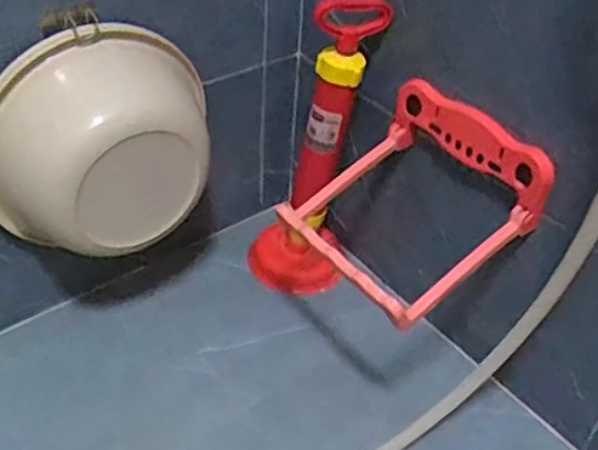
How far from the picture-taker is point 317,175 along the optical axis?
995 mm

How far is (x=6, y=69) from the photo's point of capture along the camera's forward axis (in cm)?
77.7

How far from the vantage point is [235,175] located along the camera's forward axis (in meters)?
1.10

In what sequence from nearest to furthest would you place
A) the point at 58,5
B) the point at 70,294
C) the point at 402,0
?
the point at 58,5
the point at 402,0
the point at 70,294

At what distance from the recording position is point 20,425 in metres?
0.85

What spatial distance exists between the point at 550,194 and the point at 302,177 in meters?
0.37

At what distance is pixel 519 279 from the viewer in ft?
2.86

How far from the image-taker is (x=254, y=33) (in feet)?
3.28

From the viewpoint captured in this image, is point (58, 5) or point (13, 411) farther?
point (13, 411)

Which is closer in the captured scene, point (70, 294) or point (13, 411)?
point (13, 411)

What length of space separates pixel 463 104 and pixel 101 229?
447 millimetres

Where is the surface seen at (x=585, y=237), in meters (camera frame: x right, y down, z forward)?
(0.290, 0.012, 0.723)

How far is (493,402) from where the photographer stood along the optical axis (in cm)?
92.1

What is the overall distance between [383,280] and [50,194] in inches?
20.18

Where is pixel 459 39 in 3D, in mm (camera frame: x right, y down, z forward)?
(180, -209, 808)

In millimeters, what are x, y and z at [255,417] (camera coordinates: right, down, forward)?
(-55, 244, 893)

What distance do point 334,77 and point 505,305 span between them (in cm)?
36.2

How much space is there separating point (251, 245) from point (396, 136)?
306mm

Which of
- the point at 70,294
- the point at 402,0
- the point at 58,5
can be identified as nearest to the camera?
the point at 58,5

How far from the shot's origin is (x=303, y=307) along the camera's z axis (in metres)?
1.02

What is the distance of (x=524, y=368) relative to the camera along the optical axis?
35.53 inches

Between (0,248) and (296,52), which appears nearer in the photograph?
(0,248)

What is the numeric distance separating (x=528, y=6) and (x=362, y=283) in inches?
12.65
